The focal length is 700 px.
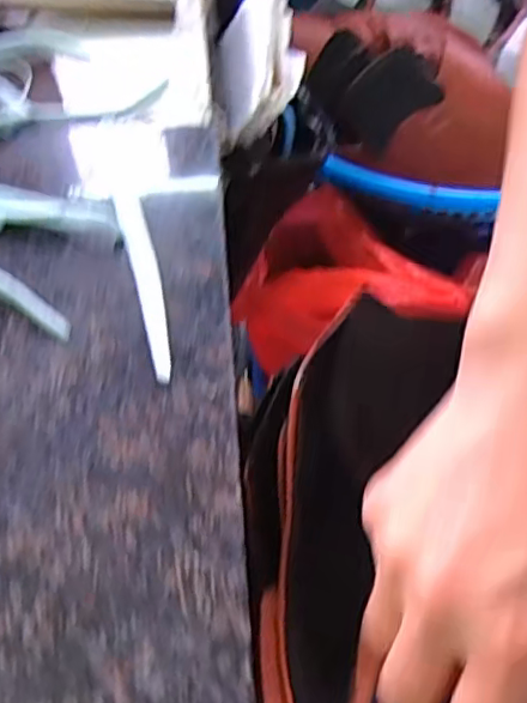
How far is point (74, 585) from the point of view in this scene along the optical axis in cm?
27.0

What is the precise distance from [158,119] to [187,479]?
0.806 ft

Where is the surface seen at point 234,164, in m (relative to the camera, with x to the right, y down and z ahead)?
(-0.020, -0.129, 0.474)

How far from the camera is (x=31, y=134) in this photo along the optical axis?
0.402 meters

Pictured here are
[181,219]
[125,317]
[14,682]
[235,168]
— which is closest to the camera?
[14,682]

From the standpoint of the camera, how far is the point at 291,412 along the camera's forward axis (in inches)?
11.74

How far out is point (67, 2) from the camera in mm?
490

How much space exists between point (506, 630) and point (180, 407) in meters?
0.159

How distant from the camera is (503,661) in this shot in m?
0.210

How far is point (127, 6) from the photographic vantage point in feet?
1.625

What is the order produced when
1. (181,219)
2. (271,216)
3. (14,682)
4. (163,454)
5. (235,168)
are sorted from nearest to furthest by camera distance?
(14,682) < (163,454) < (181,219) < (235,168) < (271,216)

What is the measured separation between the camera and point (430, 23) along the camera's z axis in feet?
2.469

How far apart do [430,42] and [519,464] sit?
0.628 meters

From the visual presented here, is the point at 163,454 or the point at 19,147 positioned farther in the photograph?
the point at 19,147

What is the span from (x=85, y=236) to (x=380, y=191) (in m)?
0.401

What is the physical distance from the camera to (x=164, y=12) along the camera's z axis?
0.496m

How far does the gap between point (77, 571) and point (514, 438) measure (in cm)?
17.0

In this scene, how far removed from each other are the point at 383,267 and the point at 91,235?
1.278 feet

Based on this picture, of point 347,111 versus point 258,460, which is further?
point 347,111

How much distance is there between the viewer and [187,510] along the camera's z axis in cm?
28.6

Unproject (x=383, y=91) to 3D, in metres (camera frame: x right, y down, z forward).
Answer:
(0.118, -0.255, 0.676)

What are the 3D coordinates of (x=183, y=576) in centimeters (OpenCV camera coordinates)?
(-3.1, 8.7, 27.3)

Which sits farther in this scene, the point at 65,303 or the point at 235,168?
the point at 235,168
